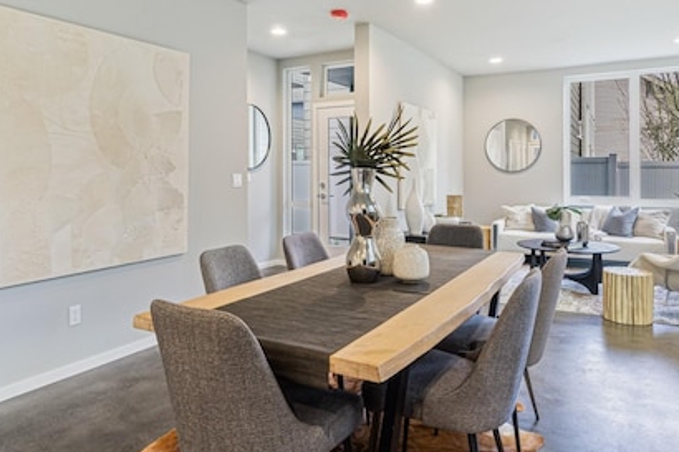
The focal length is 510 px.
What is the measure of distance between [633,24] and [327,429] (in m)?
5.32

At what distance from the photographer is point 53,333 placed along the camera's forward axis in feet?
10.1

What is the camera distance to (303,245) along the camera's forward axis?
302 cm

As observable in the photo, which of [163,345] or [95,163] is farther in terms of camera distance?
[95,163]

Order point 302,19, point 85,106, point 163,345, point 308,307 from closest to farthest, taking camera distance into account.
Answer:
1. point 163,345
2. point 308,307
3. point 85,106
4. point 302,19

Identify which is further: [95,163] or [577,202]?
[577,202]

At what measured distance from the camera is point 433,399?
1.75 meters

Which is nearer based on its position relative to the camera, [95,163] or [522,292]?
[522,292]

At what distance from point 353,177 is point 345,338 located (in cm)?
96

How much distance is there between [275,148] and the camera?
6744 mm

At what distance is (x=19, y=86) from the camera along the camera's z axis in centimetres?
273

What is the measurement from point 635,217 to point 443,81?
2.98 m

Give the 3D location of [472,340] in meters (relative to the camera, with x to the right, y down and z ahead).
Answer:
(0.60, 0.51, 2.37)

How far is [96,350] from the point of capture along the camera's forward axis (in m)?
3.34

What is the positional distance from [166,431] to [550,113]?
22.4ft

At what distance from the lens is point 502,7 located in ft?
14.8

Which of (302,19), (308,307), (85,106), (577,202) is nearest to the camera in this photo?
(308,307)

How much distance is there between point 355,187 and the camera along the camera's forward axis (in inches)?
92.3

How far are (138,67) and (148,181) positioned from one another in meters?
0.77

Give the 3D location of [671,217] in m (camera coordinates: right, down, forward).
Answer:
(4.36, -0.13, 6.80)

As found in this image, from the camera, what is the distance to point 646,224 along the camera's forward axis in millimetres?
6281

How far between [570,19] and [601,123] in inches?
116

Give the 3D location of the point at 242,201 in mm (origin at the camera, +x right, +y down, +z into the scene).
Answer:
(-833, -224, 4376)
